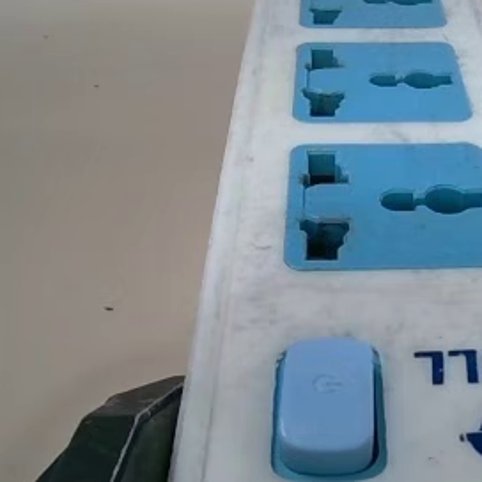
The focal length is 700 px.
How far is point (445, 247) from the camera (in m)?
0.094
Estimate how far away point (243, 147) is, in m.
0.112
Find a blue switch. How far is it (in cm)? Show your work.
Position in the image: (328, 406)
Opposite edges: (275, 407), (380, 407)
Span in pixels = 380 - 275 = 105 px
Physical span ≈ 1.1 cm
Distance from the camera = focal length × physical span / span in pixels = 700 × 1.1 / 105 = 7.3 cm
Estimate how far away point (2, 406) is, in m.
0.099
